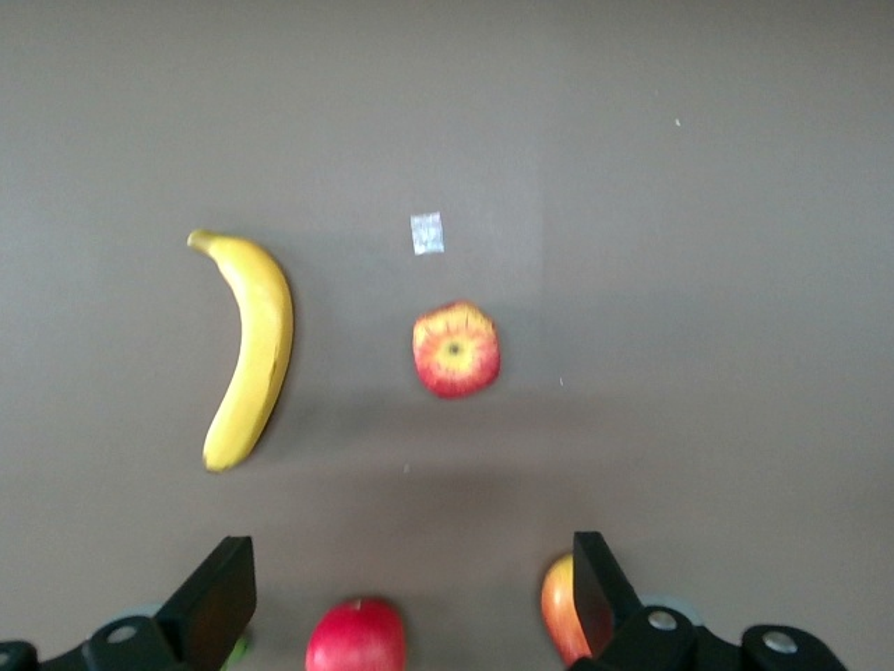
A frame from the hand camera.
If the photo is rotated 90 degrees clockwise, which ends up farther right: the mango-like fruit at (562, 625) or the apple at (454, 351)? the apple
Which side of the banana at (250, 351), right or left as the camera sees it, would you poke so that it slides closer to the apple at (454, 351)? left
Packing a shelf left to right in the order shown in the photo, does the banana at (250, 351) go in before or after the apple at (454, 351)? before
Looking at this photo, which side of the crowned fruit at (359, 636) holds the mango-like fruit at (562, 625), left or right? right
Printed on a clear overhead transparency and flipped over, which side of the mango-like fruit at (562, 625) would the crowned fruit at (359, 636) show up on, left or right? right
